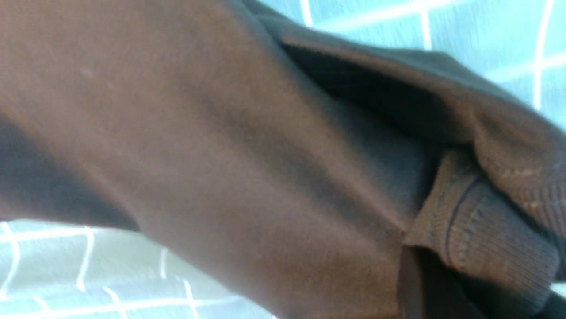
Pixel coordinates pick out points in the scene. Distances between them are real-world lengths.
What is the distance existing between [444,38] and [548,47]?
0.045 meters

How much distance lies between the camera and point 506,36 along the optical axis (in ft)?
0.569

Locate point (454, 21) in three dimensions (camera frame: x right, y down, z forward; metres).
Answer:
(0.070, -0.062, 0.173)

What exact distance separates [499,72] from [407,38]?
4.4cm

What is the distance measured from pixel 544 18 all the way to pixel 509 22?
0.048 ft

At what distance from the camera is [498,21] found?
17.1cm

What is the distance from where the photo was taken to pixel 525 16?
0.556ft

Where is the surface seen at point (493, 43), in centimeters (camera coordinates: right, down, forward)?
(8.8, -5.3, 17.5)

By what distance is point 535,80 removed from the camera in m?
0.180

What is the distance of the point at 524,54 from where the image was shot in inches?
6.92

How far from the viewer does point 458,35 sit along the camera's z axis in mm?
175

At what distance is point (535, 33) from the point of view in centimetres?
17.2

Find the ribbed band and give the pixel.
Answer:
(482,221)

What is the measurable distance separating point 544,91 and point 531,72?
11 millimetres

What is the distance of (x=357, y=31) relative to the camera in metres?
0.177
